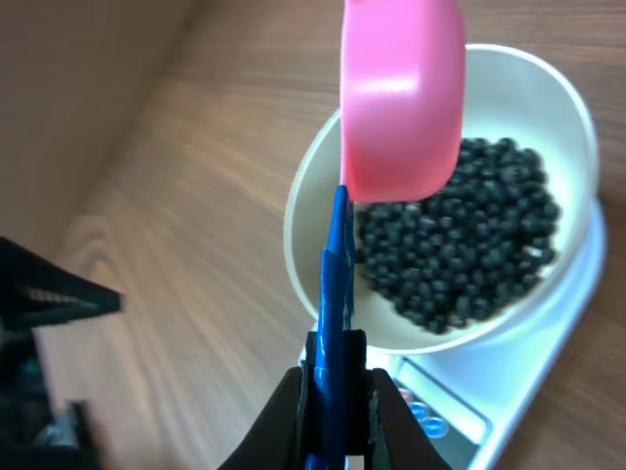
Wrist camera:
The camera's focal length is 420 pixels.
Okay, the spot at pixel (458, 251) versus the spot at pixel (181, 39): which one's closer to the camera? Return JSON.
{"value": "spot at pixel (458, 251)"}

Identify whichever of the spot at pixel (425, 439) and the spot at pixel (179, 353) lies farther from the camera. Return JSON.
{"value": "spot at pixel (179, 353)"}

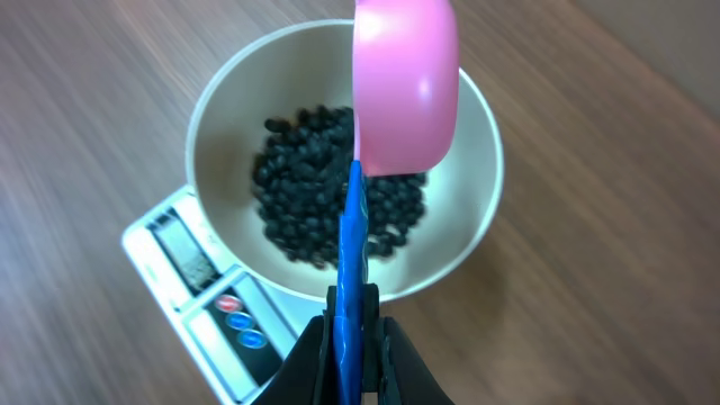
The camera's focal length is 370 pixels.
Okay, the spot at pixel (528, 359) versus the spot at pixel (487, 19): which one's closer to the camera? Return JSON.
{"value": "spot at pixel (528, 359)"}

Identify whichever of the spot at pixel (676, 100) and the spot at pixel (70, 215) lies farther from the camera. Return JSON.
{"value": "spot at pixel (676, 100)"}

